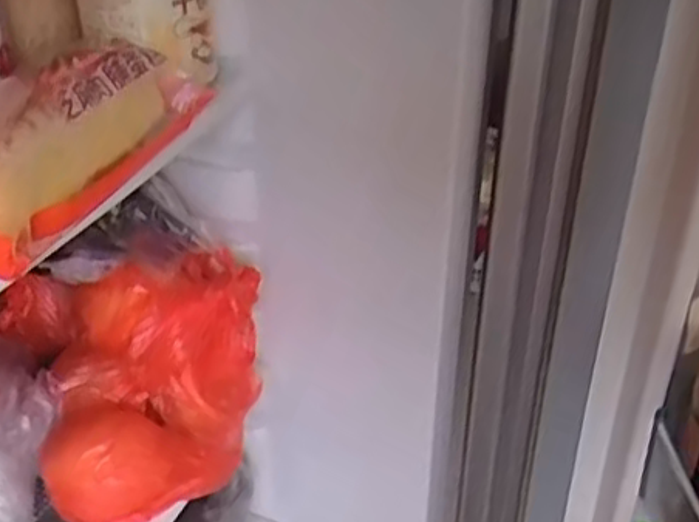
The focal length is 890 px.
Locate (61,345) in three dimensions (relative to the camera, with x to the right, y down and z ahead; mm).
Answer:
(-172, 50, 521)

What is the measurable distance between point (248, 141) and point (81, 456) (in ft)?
0.588

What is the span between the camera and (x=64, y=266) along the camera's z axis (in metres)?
0.436

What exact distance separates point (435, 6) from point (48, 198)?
0.196m

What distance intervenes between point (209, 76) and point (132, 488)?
199 mm

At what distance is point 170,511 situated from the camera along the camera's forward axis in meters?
0.433

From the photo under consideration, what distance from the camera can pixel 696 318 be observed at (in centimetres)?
42.8

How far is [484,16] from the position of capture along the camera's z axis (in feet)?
1.360

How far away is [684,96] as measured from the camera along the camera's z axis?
0.372 meters

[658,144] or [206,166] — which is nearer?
[658,144]

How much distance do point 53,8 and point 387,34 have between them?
15.7 cm

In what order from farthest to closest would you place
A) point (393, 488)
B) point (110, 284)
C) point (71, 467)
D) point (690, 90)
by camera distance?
1. point (393, 488)
2. point (110, 284)
3. point (71, 467)
4. point (690, 90)

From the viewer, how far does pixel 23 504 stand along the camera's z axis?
427mm

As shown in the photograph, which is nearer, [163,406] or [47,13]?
[47,13]

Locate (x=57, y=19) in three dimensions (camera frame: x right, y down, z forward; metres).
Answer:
(-0.132, -0.110, 0.399)

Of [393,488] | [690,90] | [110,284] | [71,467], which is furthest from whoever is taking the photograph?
[393,488]

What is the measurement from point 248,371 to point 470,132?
0.554 ft

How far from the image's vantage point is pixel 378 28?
43.8 centimetres

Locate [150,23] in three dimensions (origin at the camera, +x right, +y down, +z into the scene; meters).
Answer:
(-0.087, -0.104, 0.387)

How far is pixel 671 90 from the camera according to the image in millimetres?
361

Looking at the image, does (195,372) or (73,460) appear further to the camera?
(195,372)

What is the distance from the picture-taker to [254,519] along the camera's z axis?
2.053 feet

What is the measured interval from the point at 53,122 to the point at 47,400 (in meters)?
0.178
